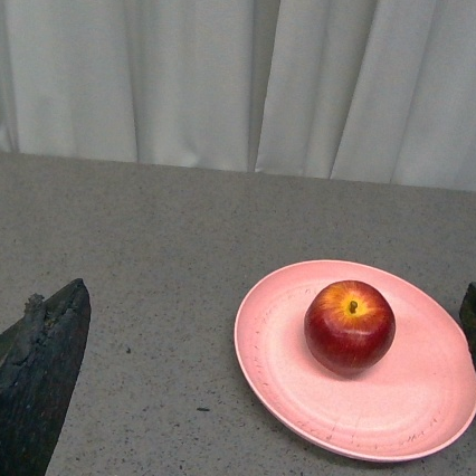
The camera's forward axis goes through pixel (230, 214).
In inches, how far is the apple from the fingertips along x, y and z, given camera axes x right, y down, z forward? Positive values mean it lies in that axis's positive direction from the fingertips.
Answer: (3.6, 2.9, 11.0)
